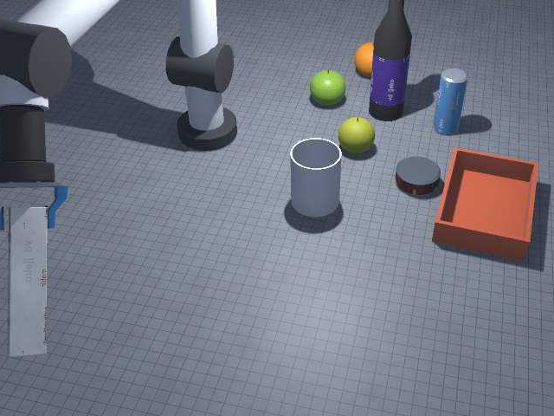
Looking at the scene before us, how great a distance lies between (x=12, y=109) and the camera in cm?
93.1

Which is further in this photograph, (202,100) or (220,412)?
(202,100)

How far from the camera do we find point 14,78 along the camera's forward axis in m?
0.924

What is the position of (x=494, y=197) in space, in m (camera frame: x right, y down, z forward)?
(0.413, -0.021, 1.307)

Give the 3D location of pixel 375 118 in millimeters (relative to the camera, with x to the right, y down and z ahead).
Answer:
(214, -195, 1510)

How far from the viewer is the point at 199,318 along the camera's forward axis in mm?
1116

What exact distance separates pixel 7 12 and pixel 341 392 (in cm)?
145.5

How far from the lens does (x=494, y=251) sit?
119.6 cm

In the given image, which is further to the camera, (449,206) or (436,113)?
(436,113)

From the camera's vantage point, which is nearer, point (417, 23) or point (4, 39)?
point (4, 39)

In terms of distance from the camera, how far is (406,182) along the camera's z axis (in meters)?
1.306

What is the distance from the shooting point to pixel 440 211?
3.997 ft

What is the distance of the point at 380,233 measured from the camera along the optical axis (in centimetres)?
124.7

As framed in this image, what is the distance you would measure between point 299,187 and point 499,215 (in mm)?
372

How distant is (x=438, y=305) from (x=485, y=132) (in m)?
0.504

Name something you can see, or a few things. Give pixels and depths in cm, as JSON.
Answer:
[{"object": "mug", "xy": [315, 183], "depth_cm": 122.9}, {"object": "box", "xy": [27, 281], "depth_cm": 93.9}, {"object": "tray", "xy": [487, 204], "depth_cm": 129.3}, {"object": "can", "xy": [417, 176], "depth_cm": 130.8}]

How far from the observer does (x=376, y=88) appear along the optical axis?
1.461 metres

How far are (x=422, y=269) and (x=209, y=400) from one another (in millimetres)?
425
